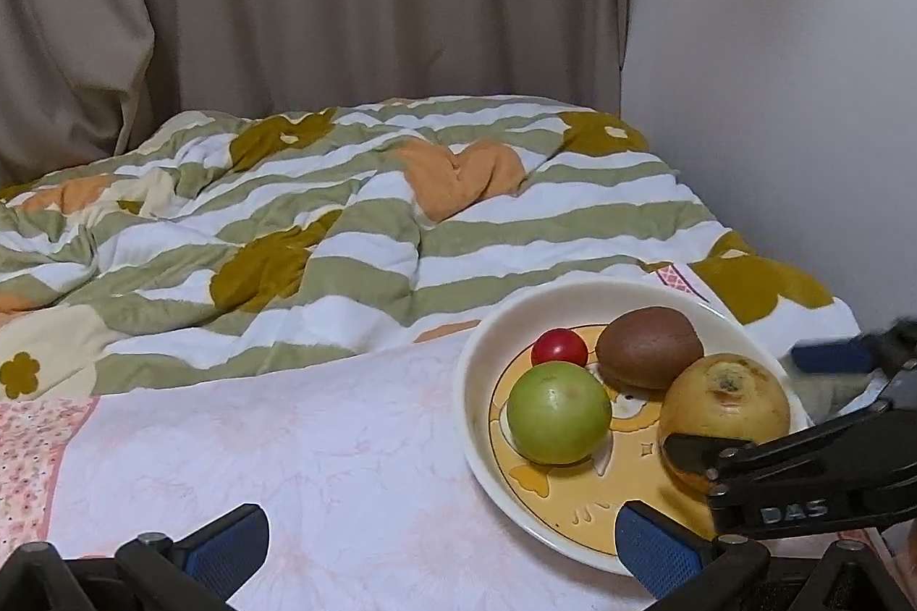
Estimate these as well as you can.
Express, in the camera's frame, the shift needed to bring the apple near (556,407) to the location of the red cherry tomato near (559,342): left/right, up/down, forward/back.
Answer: right 0.013 meters, up 0.035 meters, forward 0.052 meters
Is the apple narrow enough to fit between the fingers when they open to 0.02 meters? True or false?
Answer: false
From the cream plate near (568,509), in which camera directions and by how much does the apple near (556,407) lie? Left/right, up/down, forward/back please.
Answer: left 0.010 meters, up 0.051 meters, back 0.010 meters
